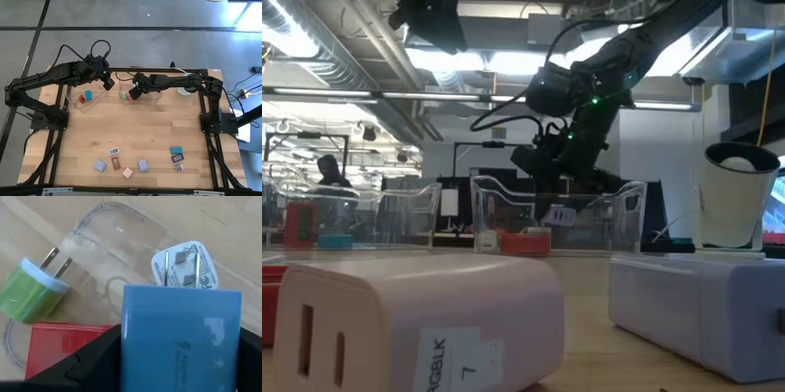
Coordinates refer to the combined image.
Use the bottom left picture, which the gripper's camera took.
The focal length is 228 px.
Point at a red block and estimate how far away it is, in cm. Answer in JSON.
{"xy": [62, 348], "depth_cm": 13.6}
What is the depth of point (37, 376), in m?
0.061
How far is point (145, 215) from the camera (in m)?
0.176
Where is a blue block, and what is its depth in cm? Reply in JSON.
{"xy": [179, 353], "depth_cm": 8.1}
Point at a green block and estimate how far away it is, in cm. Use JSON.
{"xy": [31, 292], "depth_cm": 14.0}
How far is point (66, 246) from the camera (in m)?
0.176
